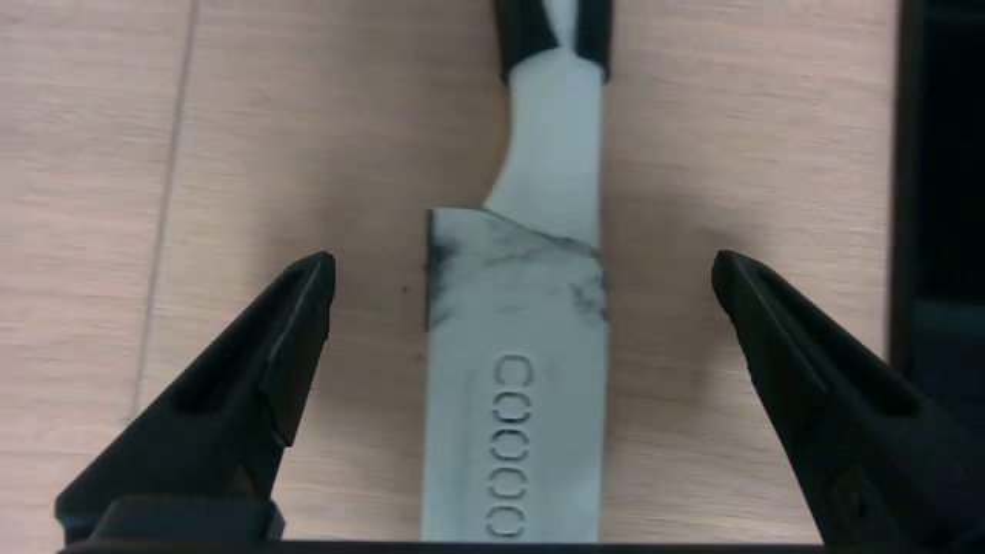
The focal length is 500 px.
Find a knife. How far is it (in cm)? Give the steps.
Position in the image: (517, 325)
Edge pixels: (429, 268), (603, 272)
Apparent size = sqrt((603 - 429)**2 + (272 - 268)**2) = 174 px
Physical size ~ 4.5 cm
Depth = focal length * physical size / apparent size = 500 * 4.5 / 174 = 12.9 cm
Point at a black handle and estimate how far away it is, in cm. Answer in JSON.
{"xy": [525, 31], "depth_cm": 13.5}
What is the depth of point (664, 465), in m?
0.141
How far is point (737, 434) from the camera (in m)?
0.142
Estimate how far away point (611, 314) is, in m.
0.146
